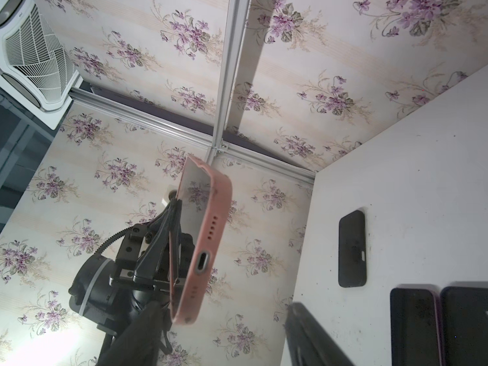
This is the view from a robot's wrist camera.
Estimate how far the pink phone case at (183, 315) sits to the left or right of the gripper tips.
left by 0.017 m

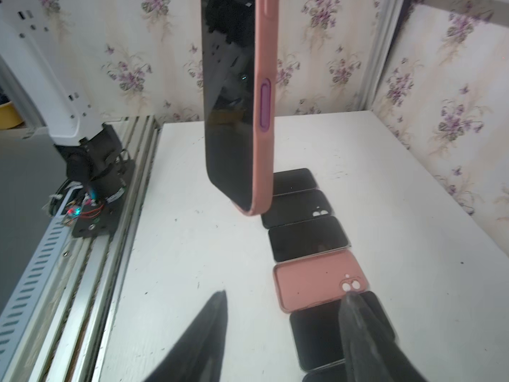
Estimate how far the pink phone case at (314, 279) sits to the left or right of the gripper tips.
right by 0.058 m

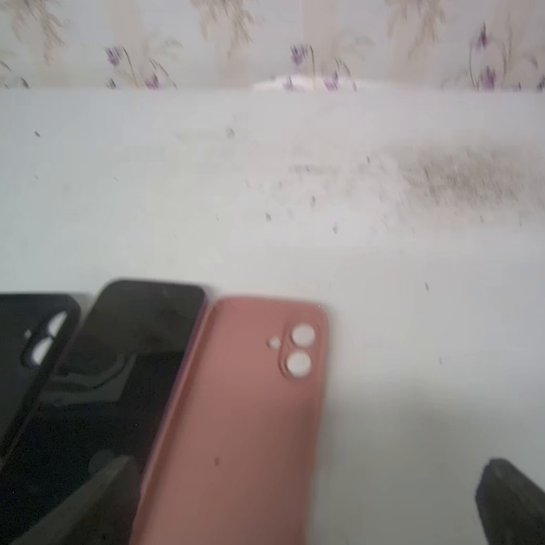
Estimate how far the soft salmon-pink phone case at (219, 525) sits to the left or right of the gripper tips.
left by 0.036 m

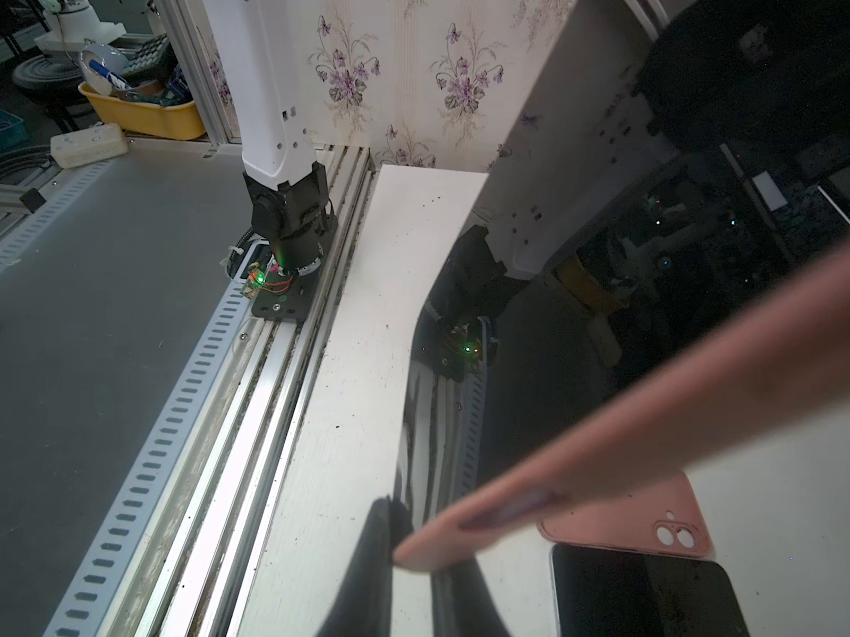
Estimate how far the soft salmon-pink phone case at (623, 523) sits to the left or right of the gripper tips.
right by 0.200 m

